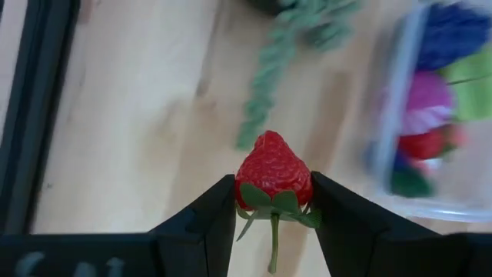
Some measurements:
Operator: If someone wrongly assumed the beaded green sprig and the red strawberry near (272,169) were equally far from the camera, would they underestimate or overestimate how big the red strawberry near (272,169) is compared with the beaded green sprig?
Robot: Overestimate.
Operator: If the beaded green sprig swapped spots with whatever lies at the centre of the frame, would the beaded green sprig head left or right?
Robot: Left.
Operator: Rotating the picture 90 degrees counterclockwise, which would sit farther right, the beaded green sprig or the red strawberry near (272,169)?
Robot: The red strawberry.
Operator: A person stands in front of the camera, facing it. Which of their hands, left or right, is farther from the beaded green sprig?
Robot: Right.
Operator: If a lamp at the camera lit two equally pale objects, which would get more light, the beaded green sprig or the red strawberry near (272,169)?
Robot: The red strawberry.
